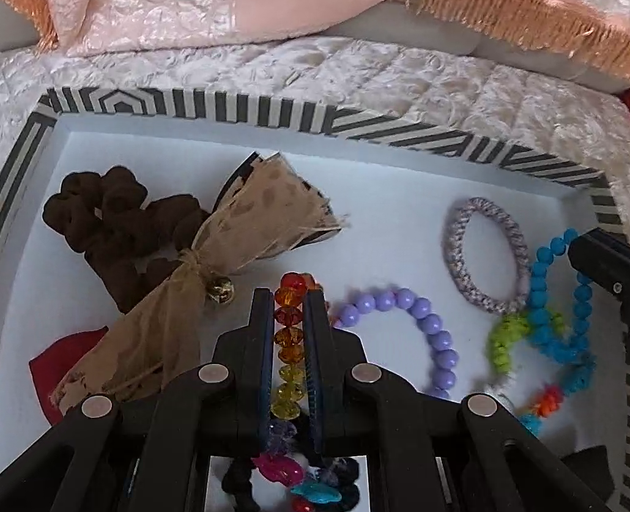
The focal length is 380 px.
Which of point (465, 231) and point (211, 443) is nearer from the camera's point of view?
point (211, 443)

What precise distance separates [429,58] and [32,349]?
31.3 cm

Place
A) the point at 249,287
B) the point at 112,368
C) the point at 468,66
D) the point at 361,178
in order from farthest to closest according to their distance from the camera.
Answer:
the point at 468,66
the point at 361,178
the point at 249,287
the point at 112,368

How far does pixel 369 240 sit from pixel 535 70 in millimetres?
267

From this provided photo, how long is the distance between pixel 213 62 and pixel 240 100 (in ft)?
0.296

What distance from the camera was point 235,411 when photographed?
75 millimetres

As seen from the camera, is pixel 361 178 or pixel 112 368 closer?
pixel 112 368

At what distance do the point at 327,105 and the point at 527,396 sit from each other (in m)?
0.172

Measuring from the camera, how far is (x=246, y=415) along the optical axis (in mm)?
73

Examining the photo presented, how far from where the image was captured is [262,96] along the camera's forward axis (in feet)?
0.513

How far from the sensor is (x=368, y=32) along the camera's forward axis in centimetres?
24.0

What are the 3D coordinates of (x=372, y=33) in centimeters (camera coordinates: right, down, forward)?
(4.6, -16.1, 24.1)

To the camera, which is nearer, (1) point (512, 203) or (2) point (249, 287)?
(2) point (249, 287)

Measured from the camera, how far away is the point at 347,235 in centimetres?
17.7

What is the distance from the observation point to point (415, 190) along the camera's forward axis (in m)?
0.192

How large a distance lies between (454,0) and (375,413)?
25.8 centimetres

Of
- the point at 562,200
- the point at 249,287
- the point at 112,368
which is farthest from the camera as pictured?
the point at 562,200

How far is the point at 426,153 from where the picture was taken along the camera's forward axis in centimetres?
18.5

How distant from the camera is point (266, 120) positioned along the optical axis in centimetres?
16.9

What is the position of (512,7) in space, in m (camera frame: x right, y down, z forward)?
(0.147, -0.171, 0.200)

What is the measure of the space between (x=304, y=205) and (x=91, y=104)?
0.391 ft

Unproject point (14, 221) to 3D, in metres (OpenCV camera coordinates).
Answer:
(-0.139, -0.012, 0.135)

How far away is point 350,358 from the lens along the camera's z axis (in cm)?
9.1
